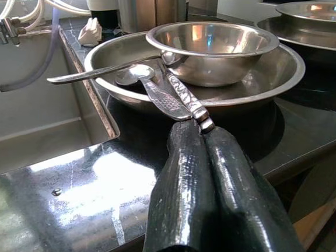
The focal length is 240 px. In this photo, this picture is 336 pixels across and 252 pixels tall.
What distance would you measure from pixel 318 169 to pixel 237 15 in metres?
0.49

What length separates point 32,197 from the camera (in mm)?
133

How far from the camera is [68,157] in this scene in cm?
16.0

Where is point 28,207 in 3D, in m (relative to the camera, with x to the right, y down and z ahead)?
(-0.077, 0.045, 0.128)

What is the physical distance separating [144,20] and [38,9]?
18.0 cm

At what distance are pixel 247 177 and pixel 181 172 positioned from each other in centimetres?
1.8

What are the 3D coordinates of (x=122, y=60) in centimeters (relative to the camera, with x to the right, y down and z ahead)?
(-5.0, -7.2, 25.6)

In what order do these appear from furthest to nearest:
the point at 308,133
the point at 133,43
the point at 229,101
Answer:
the point at 133,43, the point at 308,133, the point at 229,101

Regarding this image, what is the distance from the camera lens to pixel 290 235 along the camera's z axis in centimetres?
5.7

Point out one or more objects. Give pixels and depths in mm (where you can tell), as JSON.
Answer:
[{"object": "wide steel plate", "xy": [283, 73], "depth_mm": 208}, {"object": "black desk", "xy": [84, 178], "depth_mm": 145}, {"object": "steel bowl", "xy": [213, 41], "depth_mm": 255}, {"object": "spoon handle", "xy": [180, 94]}]

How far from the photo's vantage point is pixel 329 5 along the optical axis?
32.4 centimetres

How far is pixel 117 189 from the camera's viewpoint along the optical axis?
138 mm

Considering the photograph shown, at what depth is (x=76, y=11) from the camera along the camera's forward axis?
459 mm

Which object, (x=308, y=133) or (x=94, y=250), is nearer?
(x=94, y=250)

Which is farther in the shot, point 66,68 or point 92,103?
point 66,68

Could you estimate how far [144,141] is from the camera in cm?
17.3

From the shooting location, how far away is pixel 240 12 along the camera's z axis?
55.0cm
